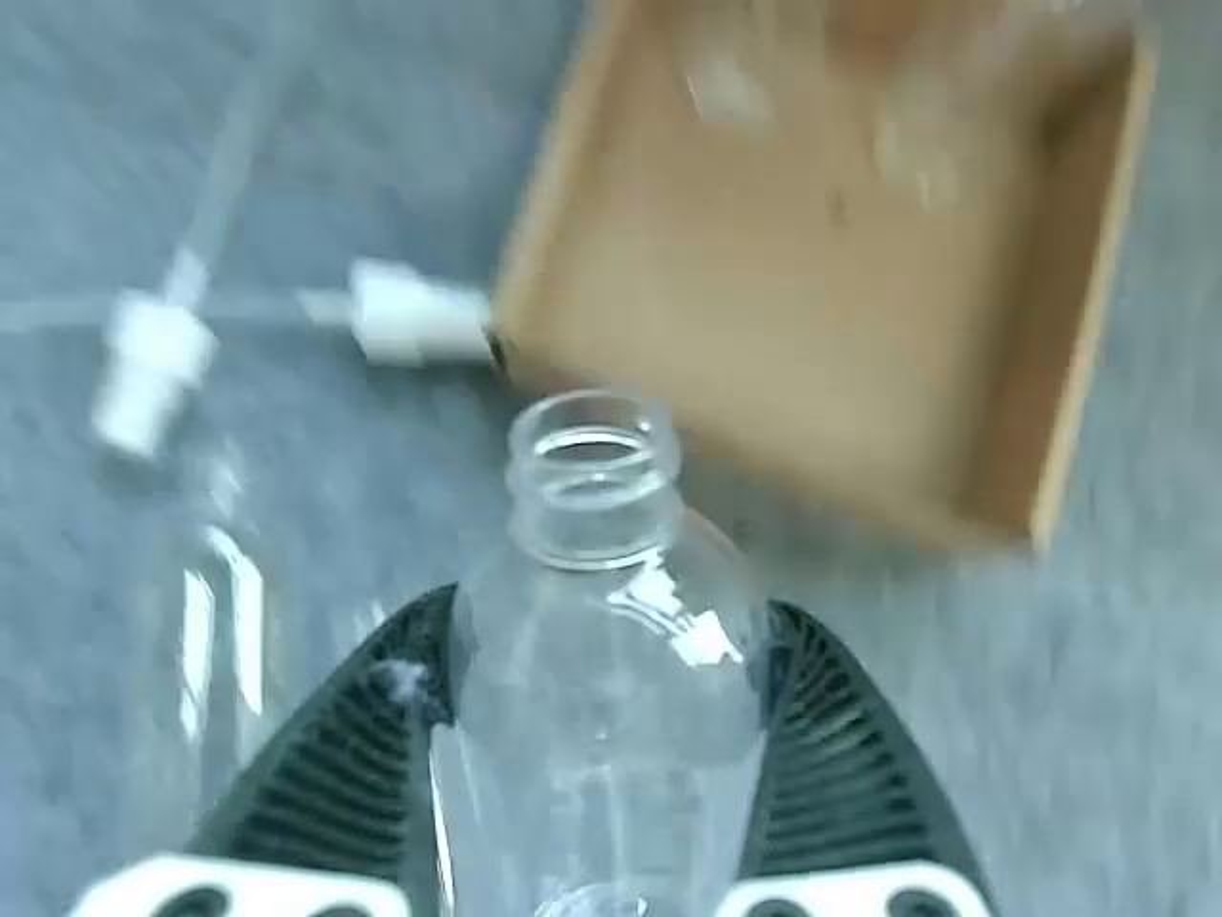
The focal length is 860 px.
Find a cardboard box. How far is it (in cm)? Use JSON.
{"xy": [821, 325], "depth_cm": 27.6}
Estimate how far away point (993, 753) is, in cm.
24.9
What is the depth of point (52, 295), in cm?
26.3
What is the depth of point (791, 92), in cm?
29.2
